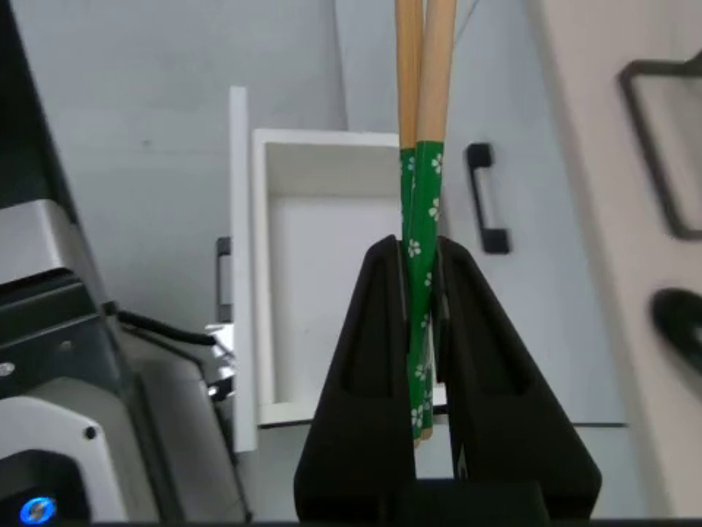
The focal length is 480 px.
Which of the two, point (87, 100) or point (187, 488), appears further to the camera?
point (87, 100)

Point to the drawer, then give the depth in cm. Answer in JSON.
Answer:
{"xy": [321, 264], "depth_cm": 64.8}

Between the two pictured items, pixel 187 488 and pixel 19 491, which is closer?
pixel 19 491

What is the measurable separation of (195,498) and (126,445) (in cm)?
44.0

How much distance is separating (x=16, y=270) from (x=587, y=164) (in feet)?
1.11

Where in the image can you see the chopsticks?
[420, 88]

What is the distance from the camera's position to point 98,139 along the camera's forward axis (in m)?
1.06

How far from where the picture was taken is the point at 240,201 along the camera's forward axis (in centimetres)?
48.3

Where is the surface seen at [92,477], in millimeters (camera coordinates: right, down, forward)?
(-147, 122, 279)

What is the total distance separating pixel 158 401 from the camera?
71.1 centimetres

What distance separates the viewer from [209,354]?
2.608 feet

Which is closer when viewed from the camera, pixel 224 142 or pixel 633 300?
pixel 633 300

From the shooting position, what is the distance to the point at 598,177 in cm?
26.0

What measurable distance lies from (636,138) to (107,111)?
111.2 cm

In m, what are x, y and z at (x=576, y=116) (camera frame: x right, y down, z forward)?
(0.132, -0.086, 0.270)

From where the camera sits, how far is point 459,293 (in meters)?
0.10

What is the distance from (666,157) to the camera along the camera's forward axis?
26.3cm

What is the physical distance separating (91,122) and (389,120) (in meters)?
0.71

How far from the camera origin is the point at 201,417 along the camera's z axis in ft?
2.32
